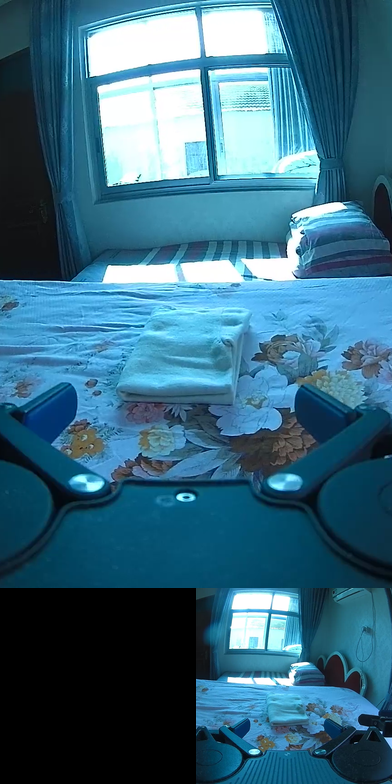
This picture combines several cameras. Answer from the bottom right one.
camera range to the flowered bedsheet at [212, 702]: 52.1 cm.
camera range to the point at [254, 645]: 224.0 cm.
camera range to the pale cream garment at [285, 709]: 54.8 cm.
